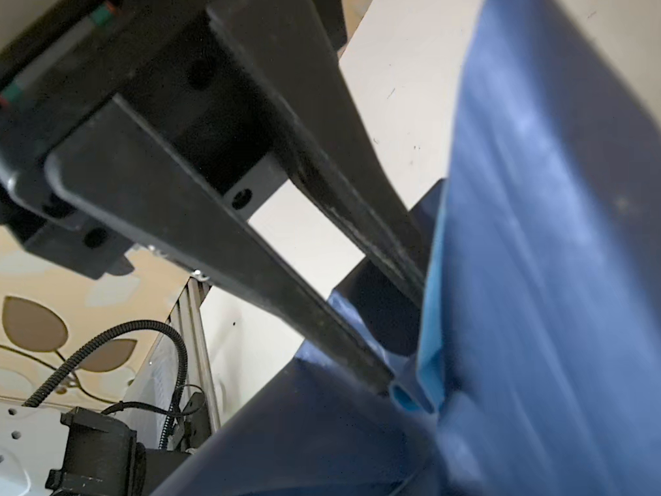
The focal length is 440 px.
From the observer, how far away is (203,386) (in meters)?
0.535

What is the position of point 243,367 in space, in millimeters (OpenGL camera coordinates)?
(-93, -121, -474)

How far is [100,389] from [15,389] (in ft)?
0.369

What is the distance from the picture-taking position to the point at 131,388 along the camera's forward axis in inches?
29.81

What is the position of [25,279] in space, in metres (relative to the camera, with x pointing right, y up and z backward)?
(-0.419, -0.044, -0.645)

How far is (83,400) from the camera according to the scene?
75.5cm

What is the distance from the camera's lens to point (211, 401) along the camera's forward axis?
0.507m

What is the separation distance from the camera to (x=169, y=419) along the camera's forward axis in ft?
1.746

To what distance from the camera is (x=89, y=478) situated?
0.369m

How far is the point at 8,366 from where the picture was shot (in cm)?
68.1

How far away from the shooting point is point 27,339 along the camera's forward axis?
0.679m

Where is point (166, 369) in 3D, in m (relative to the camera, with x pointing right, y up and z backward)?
(-0.236, -0.166, -0.647)

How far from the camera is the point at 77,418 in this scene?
0.394 meters
